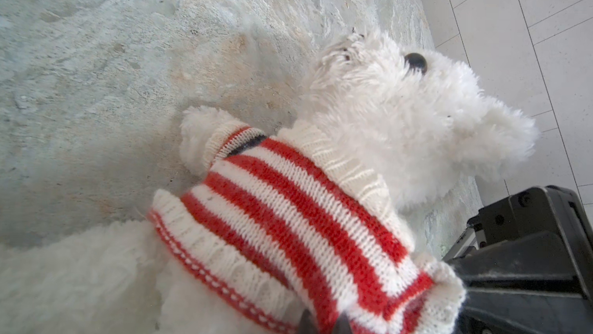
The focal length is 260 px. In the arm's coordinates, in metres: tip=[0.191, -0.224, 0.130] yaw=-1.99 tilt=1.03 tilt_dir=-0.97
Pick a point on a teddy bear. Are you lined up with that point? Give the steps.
Teddy bear: at (379, 140)
Spot straight below the gripper: (200, 300)
Offset right in the picture ≈ 0.033 m
Offset up in the picture ≈ 0.074 m
Picture right, in the arm's axes = (cos(yaw), sin(yaw)) = (cos(-1.99), sin(-1.99)) = (-0.407, -0.913)
Picture up, in the arm's axes = (-sin(yaw), cos(yaw)) = (0.913, -0.407)
Move = offset right · picture right + offset up · picture up = 0.033 · (-0.407, -0.913) + 0.074 · (0.913, -0.407) = (0.054, -0.060) m
Target = tip + move = (0.191, -0.224) + (0.054, -0.060) = (0.245, -0.284) m
Distance to move = √(0.054² + (-0.060)²) = 0.081 m
Lined up (within 0.02 m)? 0.081 ≥ 0.02, so no
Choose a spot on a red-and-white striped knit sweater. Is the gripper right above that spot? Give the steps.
Red-and-white striped knit sweater: at (290, 232)
Spot straight below the gripper: (200, 300)
Offset right in the picture ≈ -0.015 m (measured parallel to the ground, though from here the point appears right of the landing spot)
Offset up in the picture ≈ 0.028 m
Picture right, in the arm's axes = (cos(yaw), sin(yaw)) = (cos(-1.99), sin(-1.99)) = (-0.407, -0.913)
Picture up, in the arm's axes = (-sin(yaw), cos(yaw)) = (0.913, -0.407)
Move = offset right · picture right + offset up · picture up = -0.015 · (-0.407, -0.913) + 0.028 · (0.913, -0.407) = (0.032, 0.002) m
Target = tip + move = (0.191, -0.224) + (0.032, 0.002) = (0.223, -0.222) m
Distance to move = √(0.032² + 0.002²) = 0.032 m
Lined up (within 0.02 m)? 0.032 ≥ 0.02, so no
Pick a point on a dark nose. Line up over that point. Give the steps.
Dark nose: at (415, 60)
Spot straight below the gripper: (200, 300)
Offset right in the picture ≈ 0.047 m
Offset up in the picture ≈ 0.117 m
Picture right, in the arm's axes = (cos(yaw), sin(yaw)) = (cos(-1.99), sin(-1.99)) = (-0.407, -0.913)
Picture up, in the arm's axes = (-sin(yaw), cos(yaw)) = (0.913, -0.407)
Move = offset right · picture right + offset up · picture up = 0.047 · (-0.407, -0.913) + 0.117 · (0.913, -0.407) = (0.088, -0.091) m
Target = tip + move = (0.191, -0.224) + (0.088, -0.091) = (0.279, -0.315) m
Distance to move = √(0.088² + (-0.091)²) = 0.127 m
Already lined up (within 0.02 m)? 0.127 ≥ 0.02, so no
